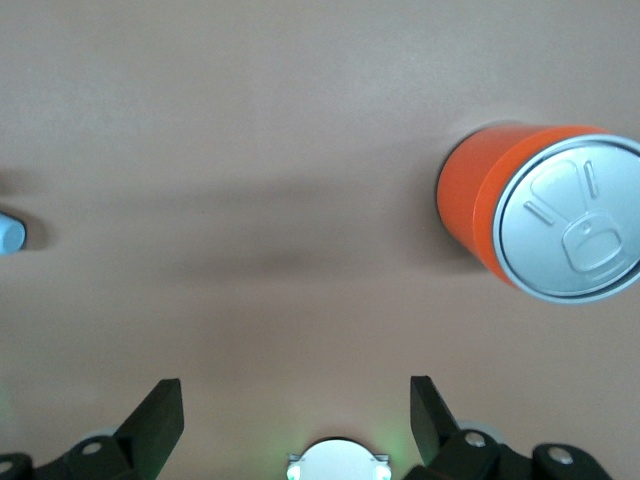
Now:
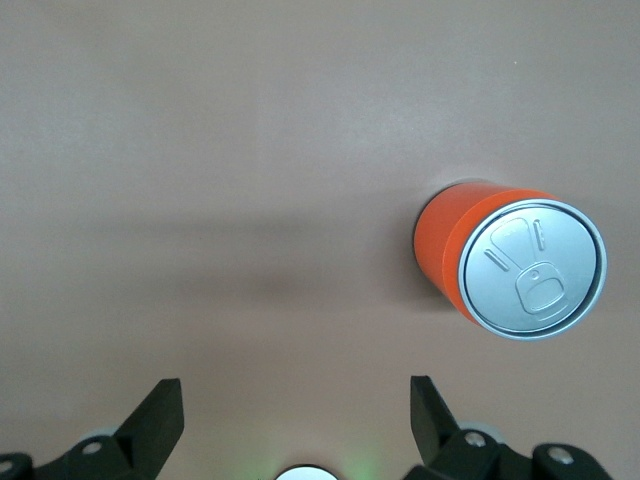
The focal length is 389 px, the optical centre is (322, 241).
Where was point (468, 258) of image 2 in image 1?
[504, 214]
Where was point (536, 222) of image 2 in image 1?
[587, 164]
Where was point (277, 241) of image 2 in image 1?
[285, 209]
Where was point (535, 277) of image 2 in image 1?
[586, 230]
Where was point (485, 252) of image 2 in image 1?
[524, 205]
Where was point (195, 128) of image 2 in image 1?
[184, 89]
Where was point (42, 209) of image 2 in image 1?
[34, 194]
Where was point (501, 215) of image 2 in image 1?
[543, 159]
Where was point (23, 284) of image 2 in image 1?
[28, 273]
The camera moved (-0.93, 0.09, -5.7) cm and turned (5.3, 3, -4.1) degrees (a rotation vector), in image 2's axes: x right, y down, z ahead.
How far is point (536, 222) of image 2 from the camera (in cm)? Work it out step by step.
In image 1: (587, 164)
Lens distortion: small
Without the rotation = (587, 164) rotated by (-5.3, -3, 4.1) degrees = (559, 220)
Disparity in x = 559 − 536 = 23 px
Pixels from centre = 559 − 322 = 237 px
Depth = (focal length × move right − pixels from centre × move ahead) ÷ disparity = (389 × (-0.93) − 237 × (-5.7)) ÷ 23 = (-361.77 − (-1350.9)) ÷ 23 = 989.13 ÷ 23 = 43.0 cm
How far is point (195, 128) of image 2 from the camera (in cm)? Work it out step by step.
In image 1: (184, 89)
Lens distortion: small
Without the rotation = (184, 89) rotated by (-5.3, -3, 4.1) degrees = (175, 117)
Disparity in x = 175 − 195 = -20 px
Pixels from centre = 175 − 322 = -147 px
Depth = (focal length × move right − pixels from centre × move ahead) ÷ disparity = (389 × (-0.93) − (-147) × (-5.7)) ÷ (-20) = (-361.77 − 837.9) ÷ (-20) = -1199.67 ÷ (-20) = 60.0 cm
